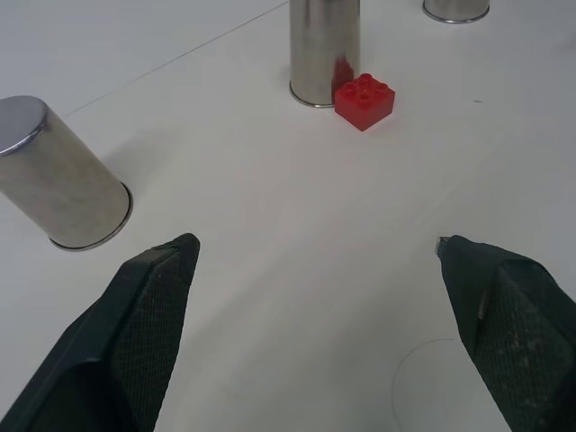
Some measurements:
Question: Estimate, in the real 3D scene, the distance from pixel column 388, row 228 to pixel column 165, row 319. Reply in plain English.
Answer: Between pixel column 388, row 228 and pixel column 165, row 319, the distance is 16.5cm.

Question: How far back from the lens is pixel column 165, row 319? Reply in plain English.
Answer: Looking through the camera, pixel column 165, row 319 is about 7.6cm away.

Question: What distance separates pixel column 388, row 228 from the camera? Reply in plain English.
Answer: The range from the camera to pixel column 388, row 228 is 21.5cm.

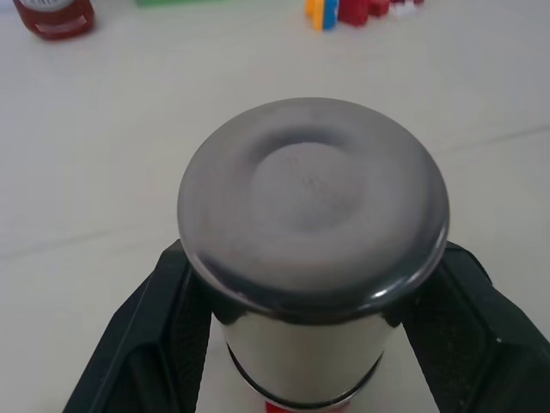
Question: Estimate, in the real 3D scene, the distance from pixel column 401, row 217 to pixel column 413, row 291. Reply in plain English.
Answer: Between pixel column 401, row 217 and pixel column 413, row 291, the distance is 1.4cm.

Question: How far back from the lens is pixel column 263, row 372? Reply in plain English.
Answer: Looking through the camera, pixel column 263, row 372 is about 7.9cm away.

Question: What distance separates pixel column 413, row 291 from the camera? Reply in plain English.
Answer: The range from the camera to pixel column 413, row 291 is 6.1cm.

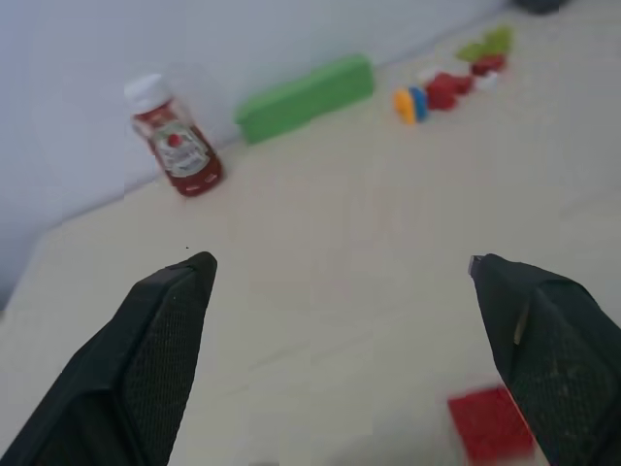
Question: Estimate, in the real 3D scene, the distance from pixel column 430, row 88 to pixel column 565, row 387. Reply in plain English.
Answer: Between pixel column 430, row 88 and pixel column 565, row 387, the distance is 43.8cm.

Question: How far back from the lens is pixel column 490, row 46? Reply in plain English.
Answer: Looking through the camera, pixel column 490, row 46 is about 49.5cm away.

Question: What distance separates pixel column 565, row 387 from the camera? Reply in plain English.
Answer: The range from the camera to pixel column 565, row 387 is 6.5cm.

